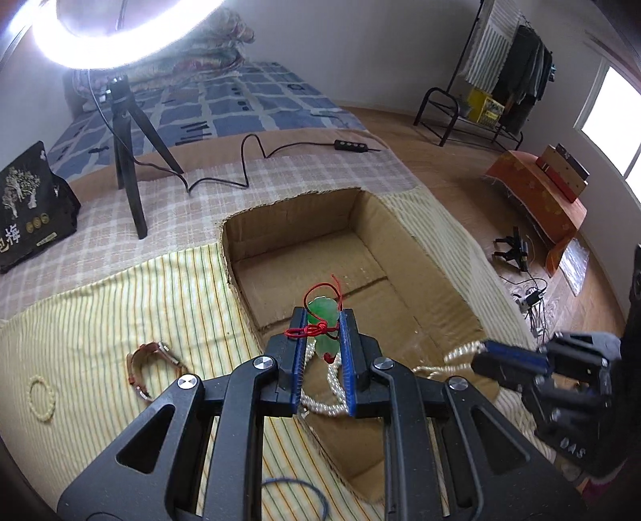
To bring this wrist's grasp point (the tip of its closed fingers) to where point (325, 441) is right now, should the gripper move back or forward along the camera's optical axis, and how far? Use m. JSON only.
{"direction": "forward", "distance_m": 0.029}

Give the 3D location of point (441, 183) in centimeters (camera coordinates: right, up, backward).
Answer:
(62.4, 36.5, -114.3)

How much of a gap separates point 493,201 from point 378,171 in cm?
120.7

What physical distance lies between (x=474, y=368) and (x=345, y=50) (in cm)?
174.1

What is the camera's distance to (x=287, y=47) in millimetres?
1069

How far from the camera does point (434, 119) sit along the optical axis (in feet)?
5.885

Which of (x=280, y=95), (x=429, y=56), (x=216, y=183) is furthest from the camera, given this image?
(x=429, y=56)

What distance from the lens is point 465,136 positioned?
1892 mm

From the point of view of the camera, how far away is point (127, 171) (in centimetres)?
21.7

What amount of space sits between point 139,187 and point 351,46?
1586mm

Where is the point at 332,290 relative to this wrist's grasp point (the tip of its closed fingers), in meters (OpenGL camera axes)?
(0.012, -0.003, -0.120)

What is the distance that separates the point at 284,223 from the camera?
0.820 ft

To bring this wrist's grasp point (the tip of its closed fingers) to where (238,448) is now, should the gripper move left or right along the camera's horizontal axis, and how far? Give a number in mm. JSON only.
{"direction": "left", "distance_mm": 20}

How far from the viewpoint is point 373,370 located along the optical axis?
7.6cm

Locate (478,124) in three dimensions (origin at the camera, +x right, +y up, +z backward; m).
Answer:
(1.298, 1.069, -1.527)

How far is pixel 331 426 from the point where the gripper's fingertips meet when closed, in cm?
11.6

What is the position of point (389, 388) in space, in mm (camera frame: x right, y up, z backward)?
(22, -43, -69)

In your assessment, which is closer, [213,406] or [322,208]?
[213,406]

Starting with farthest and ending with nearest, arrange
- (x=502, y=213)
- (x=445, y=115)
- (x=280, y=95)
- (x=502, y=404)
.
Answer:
(x=445, y=115)
(x=502, y=213)
(x=280, y=95)
(x=502, y=404)

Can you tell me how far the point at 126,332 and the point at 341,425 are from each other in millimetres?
218

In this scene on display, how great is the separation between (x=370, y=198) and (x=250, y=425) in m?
0.254

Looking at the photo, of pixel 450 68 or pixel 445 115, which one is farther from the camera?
pixel 445 115

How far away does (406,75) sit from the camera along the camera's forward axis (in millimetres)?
1456

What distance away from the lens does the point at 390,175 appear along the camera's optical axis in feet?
1.392

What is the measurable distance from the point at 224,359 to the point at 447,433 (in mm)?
190

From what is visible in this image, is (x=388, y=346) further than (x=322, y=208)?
No

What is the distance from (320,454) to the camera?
15.6 cm
